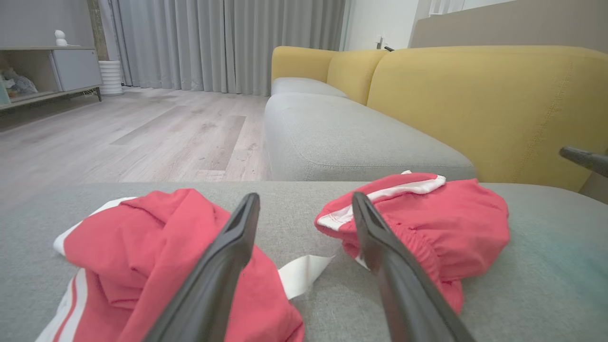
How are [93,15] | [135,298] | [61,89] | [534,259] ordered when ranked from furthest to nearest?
[93,15], [61,89], [534,259], [135,298]

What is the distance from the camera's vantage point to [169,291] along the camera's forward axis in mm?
120

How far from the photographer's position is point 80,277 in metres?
0.159

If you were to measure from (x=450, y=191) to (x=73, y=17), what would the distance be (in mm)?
3423

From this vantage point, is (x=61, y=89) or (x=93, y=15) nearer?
(x=61, y=89)

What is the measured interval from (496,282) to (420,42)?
1.764 m

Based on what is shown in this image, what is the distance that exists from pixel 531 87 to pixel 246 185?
0.754 metres

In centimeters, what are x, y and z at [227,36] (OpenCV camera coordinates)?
(-101.0, -191.8, 300.2)

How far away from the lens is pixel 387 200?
0.795 ft

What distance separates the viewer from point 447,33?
127.9cm

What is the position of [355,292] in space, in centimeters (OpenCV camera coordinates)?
(4.2, 9.2, 19.0)

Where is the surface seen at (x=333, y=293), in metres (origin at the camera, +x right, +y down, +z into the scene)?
(0.024, 0.091, 0.189)

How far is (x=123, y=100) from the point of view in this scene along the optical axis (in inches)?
91.47

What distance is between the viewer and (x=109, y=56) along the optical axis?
2.441m

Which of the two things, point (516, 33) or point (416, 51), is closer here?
point (516, 33)

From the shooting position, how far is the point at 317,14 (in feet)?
9.955

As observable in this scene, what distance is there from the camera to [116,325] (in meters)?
0.135

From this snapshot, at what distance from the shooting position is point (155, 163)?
3.882ft

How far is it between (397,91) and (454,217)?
1.138 m

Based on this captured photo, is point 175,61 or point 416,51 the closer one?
point 416,51

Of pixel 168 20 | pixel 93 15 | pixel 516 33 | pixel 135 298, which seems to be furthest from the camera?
pixel 168 20

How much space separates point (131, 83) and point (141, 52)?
0.436 meters

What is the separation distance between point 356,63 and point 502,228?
70.32 inches
